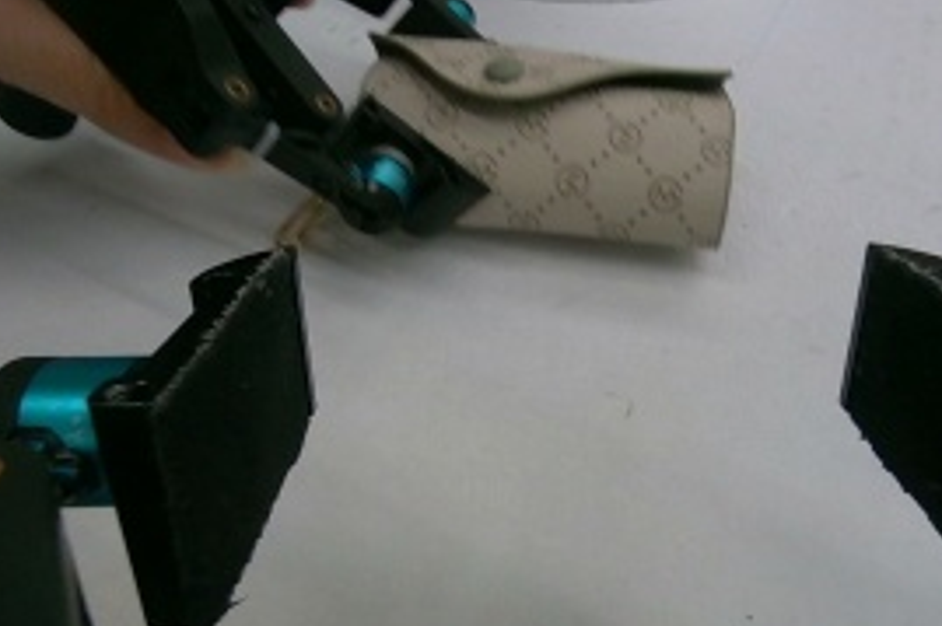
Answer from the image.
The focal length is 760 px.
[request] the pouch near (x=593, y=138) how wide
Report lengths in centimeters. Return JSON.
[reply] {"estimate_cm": 5.0}
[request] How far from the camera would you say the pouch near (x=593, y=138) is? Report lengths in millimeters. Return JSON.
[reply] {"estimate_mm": 207}
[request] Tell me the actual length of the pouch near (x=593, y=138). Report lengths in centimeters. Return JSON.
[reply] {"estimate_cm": 8.7}
